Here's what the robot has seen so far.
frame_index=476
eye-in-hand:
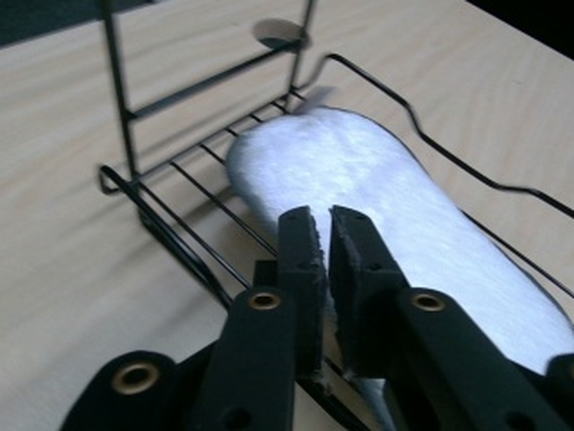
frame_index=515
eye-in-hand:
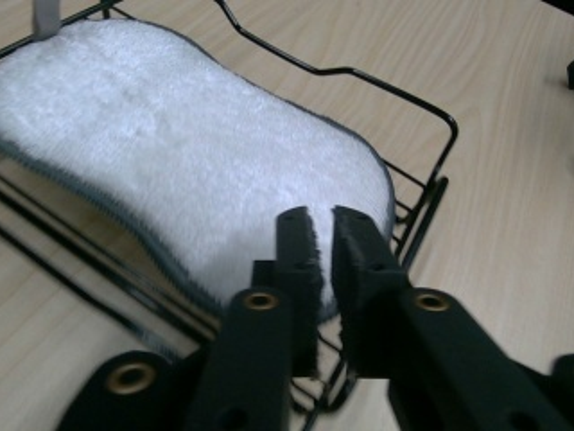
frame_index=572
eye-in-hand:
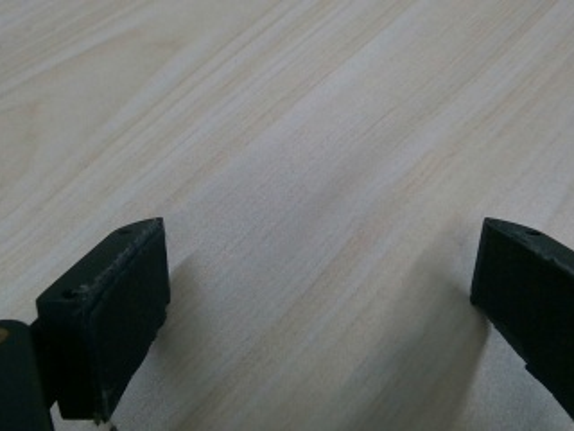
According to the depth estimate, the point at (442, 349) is 0.099 metres from the camera.
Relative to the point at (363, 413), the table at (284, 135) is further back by 0.033 metres.
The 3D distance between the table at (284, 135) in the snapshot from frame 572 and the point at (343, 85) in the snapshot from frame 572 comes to 0.029 metres.
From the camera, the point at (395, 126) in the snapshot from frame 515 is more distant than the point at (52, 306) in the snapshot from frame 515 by 0.094 metres.
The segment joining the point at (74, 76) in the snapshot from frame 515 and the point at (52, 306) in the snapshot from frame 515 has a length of 0.093 metres.
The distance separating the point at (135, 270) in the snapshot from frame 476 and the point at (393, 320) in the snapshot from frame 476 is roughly 0.136 metres.
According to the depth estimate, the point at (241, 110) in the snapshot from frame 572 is 0.130 metres from the camera.
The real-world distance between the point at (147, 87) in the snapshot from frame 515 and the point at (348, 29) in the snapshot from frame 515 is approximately 0.190 metres.
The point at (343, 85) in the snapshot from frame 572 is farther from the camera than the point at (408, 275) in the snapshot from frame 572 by 0.027 metres.
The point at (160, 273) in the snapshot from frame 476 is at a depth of 0.177 metres.
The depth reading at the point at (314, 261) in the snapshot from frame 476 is 0.082 metres.
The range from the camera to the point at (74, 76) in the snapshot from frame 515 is 0.159 metres.
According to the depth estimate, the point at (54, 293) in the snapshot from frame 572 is 0.060 metres from the camera.
